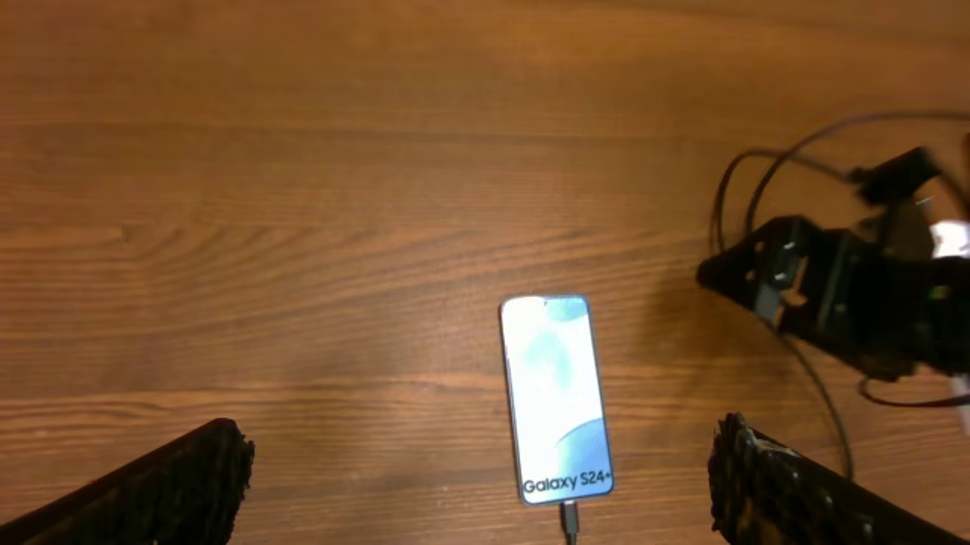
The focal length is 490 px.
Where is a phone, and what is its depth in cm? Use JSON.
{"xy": [564, 462], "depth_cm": 37.9}
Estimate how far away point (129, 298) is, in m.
0.355
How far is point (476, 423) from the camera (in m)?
0.381
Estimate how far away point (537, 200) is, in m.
0.439
